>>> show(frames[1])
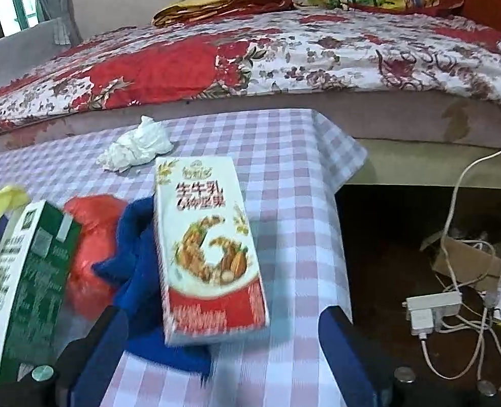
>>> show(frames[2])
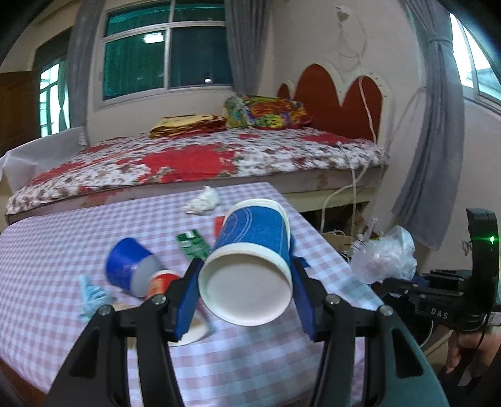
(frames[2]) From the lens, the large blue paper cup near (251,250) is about nine centimetres away.
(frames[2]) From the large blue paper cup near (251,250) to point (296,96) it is one hundred seventy-six centimetres.
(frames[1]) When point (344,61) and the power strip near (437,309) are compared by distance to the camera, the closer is point (344,61).
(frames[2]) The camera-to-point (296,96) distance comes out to one hundred forty-three centimetres.
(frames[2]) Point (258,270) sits ten centimetres from the camera.
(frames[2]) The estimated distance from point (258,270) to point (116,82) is two hundred forty-seven centimetres.
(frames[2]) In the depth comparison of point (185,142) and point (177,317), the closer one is point (177,317).
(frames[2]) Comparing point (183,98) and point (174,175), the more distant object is point (183,98).
